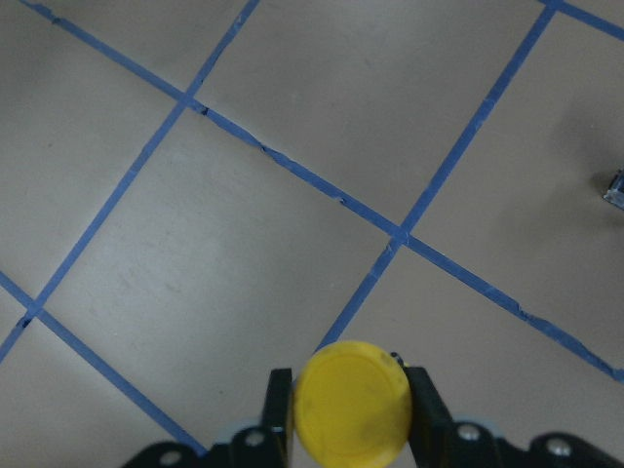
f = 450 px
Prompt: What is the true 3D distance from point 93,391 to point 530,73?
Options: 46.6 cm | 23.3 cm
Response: 46.6 cm

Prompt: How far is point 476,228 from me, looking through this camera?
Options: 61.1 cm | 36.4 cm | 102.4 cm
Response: 36.4 cm

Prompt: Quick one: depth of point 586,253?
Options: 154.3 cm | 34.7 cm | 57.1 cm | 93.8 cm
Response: 34.7 cm

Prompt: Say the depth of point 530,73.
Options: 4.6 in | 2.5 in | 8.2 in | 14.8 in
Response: 14.8 in

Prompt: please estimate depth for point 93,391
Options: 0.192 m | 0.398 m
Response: 0.398 m

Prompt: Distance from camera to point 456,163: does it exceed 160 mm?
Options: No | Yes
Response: Yes

